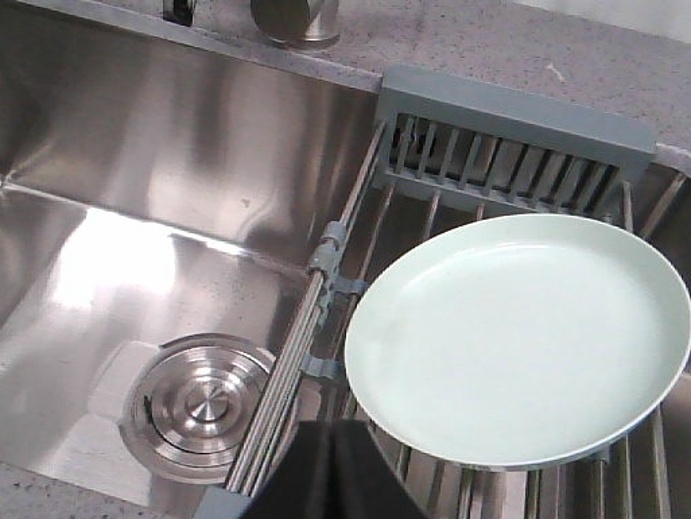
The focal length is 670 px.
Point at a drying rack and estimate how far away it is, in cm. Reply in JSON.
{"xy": [477, 148], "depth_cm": 49.4}
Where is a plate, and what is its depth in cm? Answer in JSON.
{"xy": [519, 340], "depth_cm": 38.8}
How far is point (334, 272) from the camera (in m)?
0.378
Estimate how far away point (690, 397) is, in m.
0.365
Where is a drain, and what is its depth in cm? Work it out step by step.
Position in the image: (190, 407)
Opposite edges: (160, 475), (221, 335)
Size in the image = sqrt((221 - 160)^2 + (475 - 335)^2) = 153 px
Physical size ≈ 12.9 cm
Distance = focal length * physical size / size in the image = 670 * 12.9 / 153 = 56.5 cm
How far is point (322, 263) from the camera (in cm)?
36.4
